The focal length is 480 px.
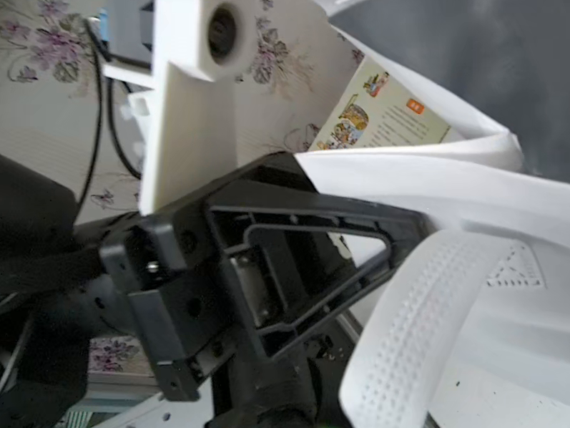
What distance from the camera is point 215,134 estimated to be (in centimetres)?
21.8

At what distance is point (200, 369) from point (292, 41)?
52.2 cm

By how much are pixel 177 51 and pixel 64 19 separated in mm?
427

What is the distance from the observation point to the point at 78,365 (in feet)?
0.916

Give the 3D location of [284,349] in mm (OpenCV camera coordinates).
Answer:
(2, 48, 197)

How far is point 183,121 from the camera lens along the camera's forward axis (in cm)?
20.3

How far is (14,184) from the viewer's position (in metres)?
0.234

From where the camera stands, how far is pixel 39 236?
0.238 meters

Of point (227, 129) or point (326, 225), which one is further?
point (227, 129)

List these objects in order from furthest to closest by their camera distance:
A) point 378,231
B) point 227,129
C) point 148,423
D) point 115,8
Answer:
1. point 148,423
2. point 227,129
3. point 115,8
4. point 378,231

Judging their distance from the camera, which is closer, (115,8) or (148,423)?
(115,8)

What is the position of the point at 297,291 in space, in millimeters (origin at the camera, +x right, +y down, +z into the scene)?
(7, 28, 198)

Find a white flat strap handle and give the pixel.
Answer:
[404,333]

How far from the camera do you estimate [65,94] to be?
583 mm

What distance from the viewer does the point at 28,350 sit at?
0.262 m

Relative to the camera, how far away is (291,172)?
0.195 m

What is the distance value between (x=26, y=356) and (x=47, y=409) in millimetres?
31

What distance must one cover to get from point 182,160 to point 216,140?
1.8cm
